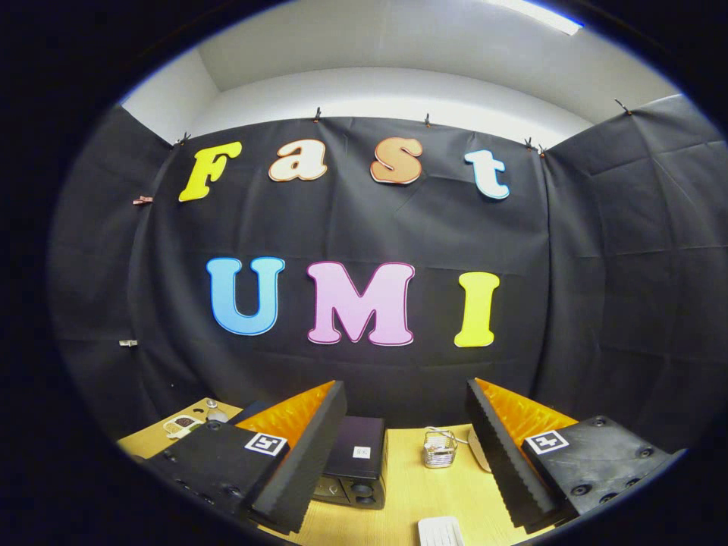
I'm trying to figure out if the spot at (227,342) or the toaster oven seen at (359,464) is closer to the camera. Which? the toaster oven seen at (359,464)
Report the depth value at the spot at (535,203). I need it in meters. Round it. about 0.86 m
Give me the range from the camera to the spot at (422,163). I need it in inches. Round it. about 35 in
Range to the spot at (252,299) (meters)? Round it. about 0.86 m
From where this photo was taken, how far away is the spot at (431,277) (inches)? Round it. about 33 in
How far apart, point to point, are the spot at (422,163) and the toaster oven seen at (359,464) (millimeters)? about 1083 mm
